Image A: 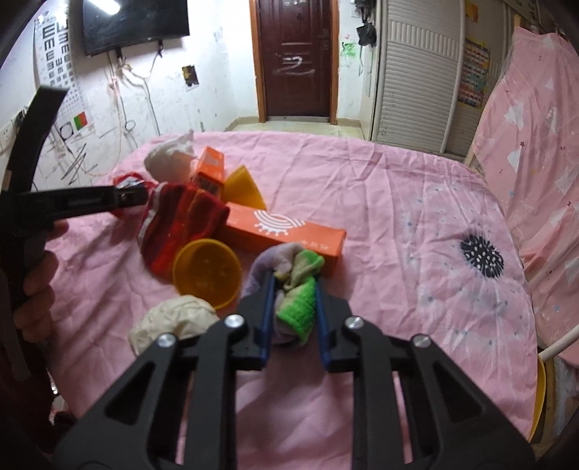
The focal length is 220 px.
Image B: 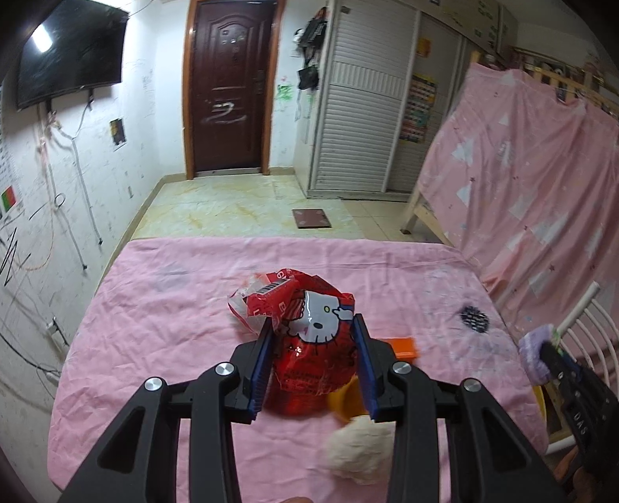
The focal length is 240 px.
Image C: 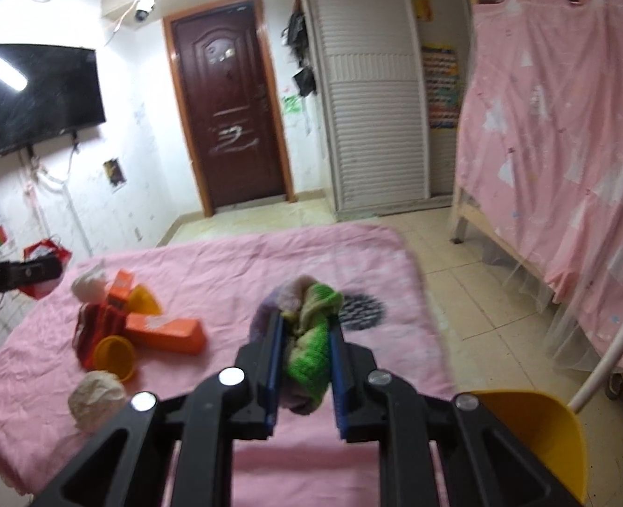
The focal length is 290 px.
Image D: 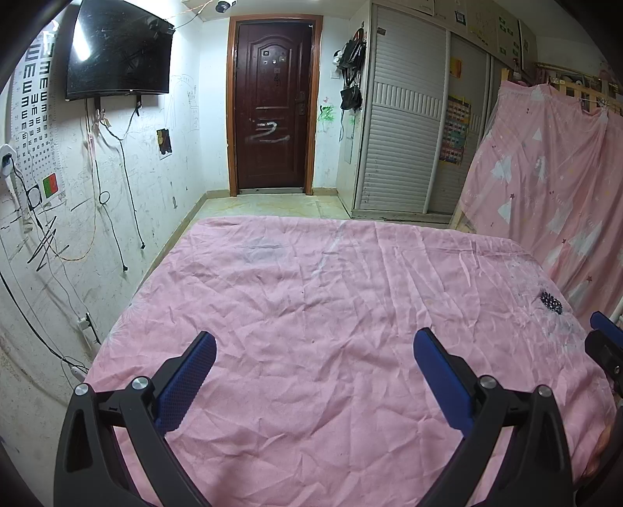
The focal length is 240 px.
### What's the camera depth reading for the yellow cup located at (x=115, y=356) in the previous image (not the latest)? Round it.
around 20 cm

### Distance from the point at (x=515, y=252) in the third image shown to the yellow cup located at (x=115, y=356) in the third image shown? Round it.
around 145 cm

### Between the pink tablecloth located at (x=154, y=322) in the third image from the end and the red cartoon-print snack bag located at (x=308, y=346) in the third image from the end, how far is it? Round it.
around 21 cm

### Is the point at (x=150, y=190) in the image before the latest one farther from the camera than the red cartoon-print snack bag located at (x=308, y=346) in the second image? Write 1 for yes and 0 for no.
1

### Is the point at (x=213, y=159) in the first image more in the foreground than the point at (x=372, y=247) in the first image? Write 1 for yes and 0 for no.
0

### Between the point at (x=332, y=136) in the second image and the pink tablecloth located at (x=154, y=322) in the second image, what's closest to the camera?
the pink tablecloth located at (x=154, y=322) in the second image

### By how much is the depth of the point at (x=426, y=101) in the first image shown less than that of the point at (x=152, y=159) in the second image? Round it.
43 cm

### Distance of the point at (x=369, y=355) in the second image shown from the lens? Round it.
around 8 cm

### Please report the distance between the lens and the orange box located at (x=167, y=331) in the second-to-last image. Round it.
around 22 cm

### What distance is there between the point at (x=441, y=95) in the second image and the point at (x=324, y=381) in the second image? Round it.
around 258 cm

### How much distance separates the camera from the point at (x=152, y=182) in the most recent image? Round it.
around 122 cm

